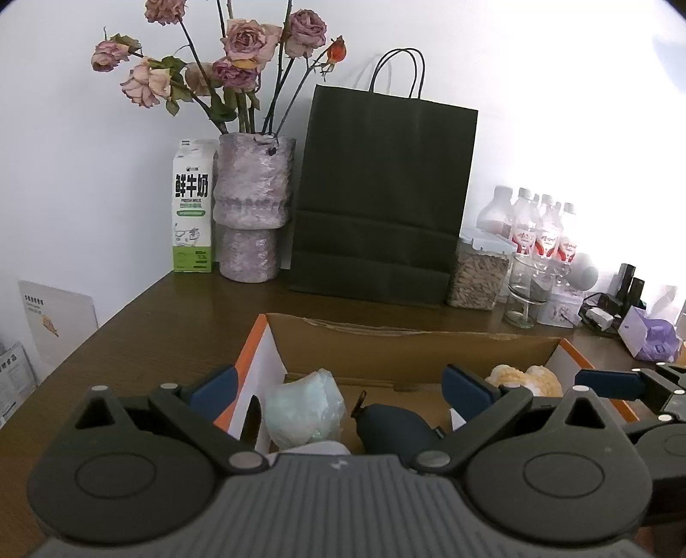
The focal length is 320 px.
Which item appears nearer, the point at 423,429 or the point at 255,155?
the point at 423,429

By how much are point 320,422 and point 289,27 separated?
0.444m

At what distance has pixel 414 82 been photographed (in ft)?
1.487

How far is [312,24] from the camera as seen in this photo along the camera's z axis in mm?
315

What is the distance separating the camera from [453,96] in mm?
495

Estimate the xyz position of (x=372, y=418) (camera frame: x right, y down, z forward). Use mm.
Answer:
(23, 95, 219)

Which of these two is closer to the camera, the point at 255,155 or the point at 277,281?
the point at 255,155

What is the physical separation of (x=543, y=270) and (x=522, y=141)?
10.30 inches

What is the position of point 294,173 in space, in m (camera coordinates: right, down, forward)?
(-0.078, -0.191, 0.513)

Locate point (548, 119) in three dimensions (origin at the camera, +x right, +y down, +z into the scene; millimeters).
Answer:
(427, -344, 492)

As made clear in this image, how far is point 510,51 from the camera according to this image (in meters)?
0.443

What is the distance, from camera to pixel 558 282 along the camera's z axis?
554 millimetres

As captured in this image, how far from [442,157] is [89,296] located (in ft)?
2.955

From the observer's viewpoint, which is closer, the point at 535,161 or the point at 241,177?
the point at 241,177

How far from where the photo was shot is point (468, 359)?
30.9 centimetres

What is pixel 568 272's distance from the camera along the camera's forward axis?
56.1cm

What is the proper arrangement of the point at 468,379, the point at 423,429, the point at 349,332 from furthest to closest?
1. the point at 349,332
2. the point at 423,429
3. the point at 468,379

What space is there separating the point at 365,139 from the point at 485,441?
0.455m

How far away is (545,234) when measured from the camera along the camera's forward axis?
0.541 metres

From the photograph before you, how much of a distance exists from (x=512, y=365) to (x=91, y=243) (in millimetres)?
900

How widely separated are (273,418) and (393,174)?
0.377m

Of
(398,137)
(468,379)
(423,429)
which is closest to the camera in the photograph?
(468,379)

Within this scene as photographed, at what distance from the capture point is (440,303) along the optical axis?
1.707 feet
